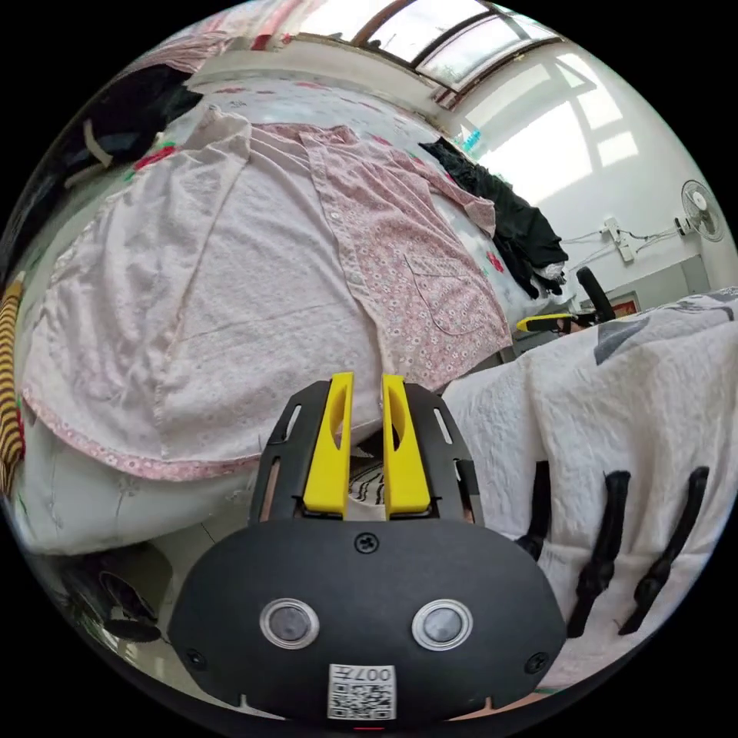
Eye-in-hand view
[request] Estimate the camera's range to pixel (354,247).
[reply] 28.4 centimetres
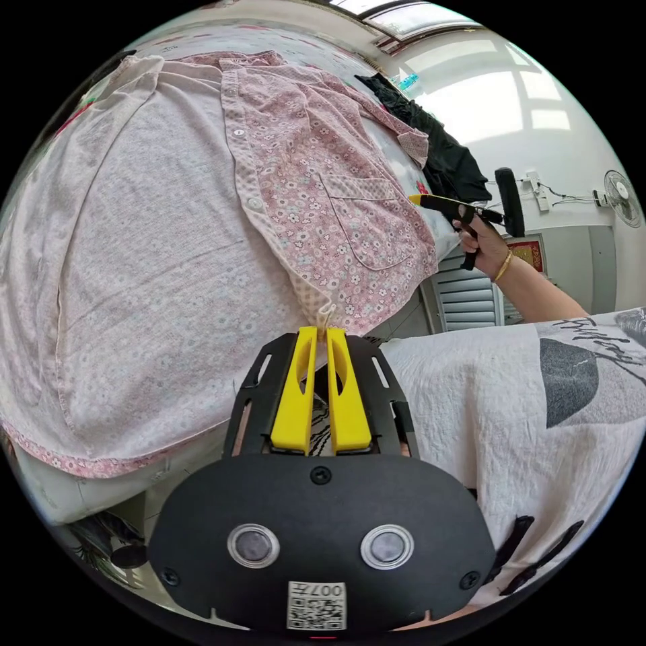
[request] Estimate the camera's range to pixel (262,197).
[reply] 16.6 centimetres
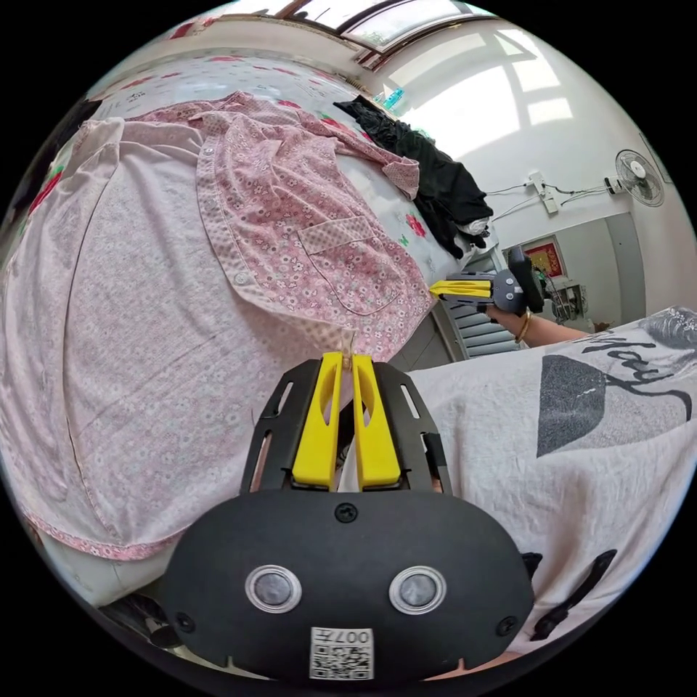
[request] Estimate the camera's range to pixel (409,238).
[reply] 43.8 centimetres
